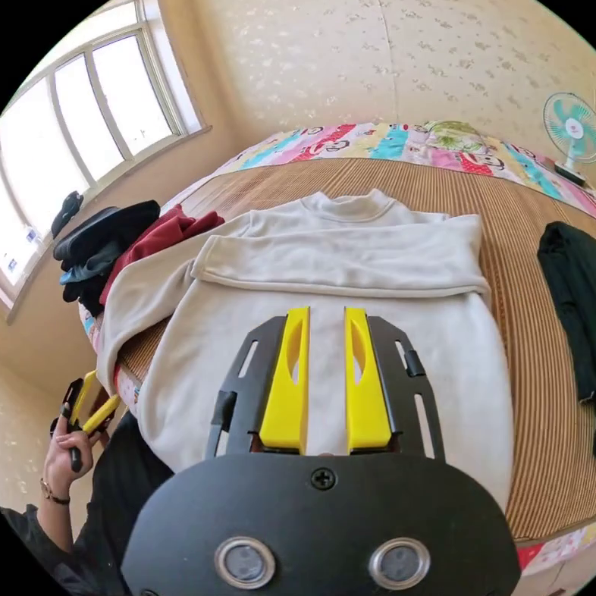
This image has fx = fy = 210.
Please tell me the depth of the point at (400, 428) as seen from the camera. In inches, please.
2.2 inches

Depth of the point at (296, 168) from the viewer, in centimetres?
70.2 centimetres

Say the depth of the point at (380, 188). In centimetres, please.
47.4 centimetres

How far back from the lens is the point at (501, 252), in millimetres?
262 millimetres

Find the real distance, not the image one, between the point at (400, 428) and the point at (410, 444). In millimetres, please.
7 millimetres

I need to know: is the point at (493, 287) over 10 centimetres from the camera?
yes

